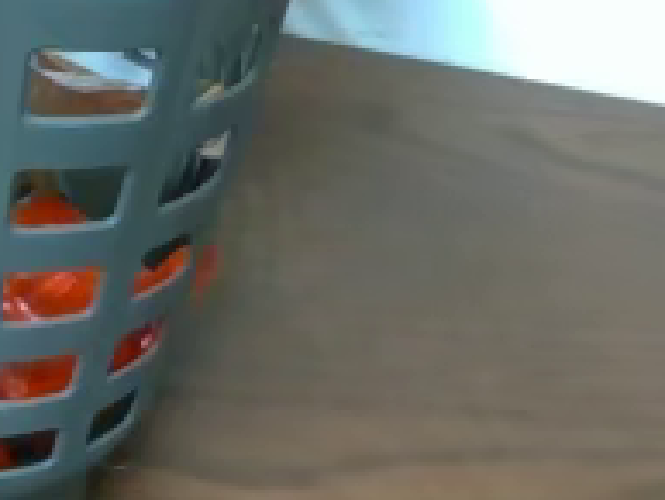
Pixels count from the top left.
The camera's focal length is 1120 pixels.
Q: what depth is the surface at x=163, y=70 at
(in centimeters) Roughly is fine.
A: 19
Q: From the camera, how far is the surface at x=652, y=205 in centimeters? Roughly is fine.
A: 53
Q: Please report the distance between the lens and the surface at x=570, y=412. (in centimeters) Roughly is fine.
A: 38
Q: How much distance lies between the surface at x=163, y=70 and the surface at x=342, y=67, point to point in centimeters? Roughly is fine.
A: 41
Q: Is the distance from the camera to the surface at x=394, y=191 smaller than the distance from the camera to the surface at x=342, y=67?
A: Yes
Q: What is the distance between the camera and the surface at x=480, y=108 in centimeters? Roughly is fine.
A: 58
